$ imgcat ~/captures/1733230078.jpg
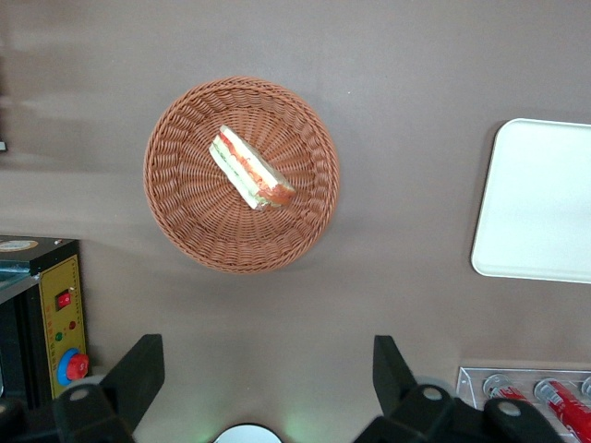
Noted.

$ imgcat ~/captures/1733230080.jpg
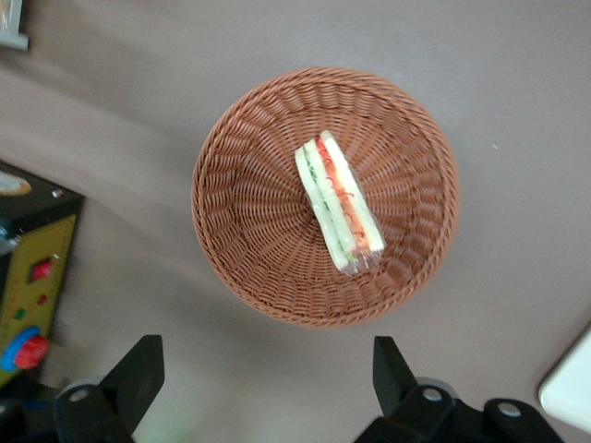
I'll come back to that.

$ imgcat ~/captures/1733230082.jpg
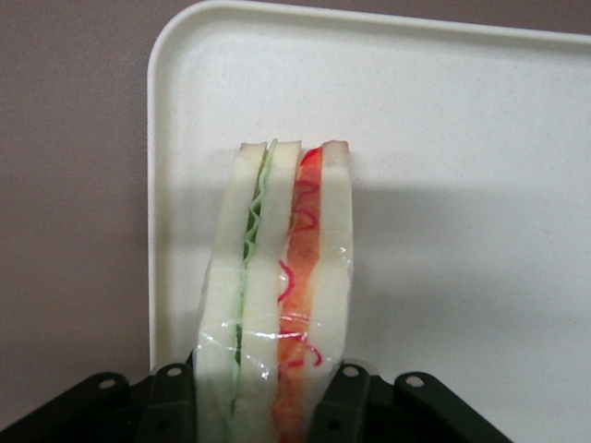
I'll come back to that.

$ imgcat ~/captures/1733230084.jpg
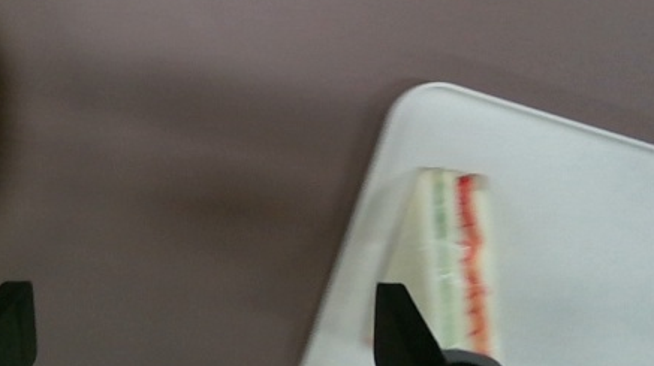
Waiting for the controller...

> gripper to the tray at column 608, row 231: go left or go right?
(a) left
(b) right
b
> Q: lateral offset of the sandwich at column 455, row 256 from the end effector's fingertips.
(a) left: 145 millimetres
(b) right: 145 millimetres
b
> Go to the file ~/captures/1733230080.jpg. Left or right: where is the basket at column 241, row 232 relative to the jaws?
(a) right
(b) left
b
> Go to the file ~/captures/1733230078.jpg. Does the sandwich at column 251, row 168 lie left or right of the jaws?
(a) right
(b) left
b
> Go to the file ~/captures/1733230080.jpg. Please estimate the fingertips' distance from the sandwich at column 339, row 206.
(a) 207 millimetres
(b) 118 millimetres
a
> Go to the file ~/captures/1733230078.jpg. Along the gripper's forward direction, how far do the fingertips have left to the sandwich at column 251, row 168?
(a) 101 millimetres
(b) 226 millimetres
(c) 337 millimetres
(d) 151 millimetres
c
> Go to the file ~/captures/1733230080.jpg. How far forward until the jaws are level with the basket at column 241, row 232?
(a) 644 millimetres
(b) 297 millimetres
b
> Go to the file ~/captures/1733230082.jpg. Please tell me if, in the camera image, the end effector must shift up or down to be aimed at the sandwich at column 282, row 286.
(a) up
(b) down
a
